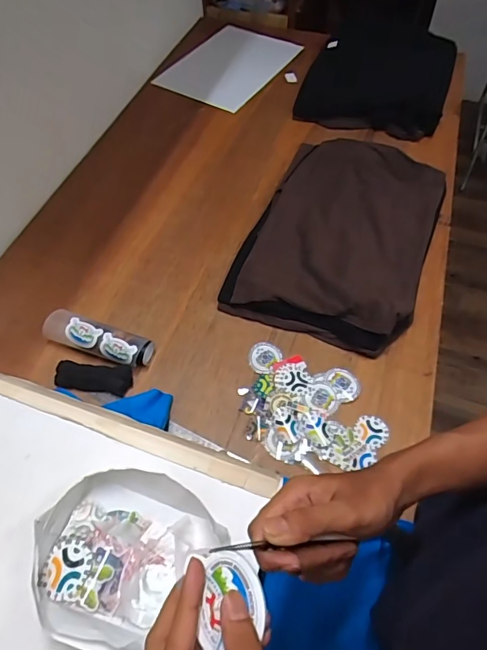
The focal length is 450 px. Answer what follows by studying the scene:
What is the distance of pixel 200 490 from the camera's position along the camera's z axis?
54.4 cm

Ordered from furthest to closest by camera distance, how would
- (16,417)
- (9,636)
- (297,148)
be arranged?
(297,148) > (16,417) > (9,636)

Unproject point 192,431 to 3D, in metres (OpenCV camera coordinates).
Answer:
(-0.083, 0.171, 0.749)

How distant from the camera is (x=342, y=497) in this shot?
0.35m

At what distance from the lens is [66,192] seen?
1052 mm

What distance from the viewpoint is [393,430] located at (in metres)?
0.76

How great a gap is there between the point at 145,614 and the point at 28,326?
589 millimetres

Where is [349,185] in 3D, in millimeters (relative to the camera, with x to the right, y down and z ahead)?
(225, -296, 942)

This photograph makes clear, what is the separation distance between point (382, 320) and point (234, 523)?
41.7cm

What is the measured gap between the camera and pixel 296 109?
49.93 inches

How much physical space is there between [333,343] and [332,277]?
0.416 ft

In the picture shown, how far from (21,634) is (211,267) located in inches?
25.01

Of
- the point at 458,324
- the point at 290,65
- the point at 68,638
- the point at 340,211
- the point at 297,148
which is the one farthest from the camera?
the point at 458,324

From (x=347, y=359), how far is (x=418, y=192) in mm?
435

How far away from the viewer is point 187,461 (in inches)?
22.23

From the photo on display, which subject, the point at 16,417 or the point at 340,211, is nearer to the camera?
the point at 16,417

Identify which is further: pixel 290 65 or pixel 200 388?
pixel 290 65

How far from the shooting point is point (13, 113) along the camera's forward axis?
99.8 cm

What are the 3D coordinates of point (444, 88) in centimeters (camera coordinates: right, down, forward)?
(63.6, -74.6, 138.0)

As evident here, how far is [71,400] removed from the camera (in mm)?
615

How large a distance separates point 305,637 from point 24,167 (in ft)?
3.65

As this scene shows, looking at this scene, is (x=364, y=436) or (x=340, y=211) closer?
(x=364, y=436)

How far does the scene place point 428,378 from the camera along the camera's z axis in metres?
0.79
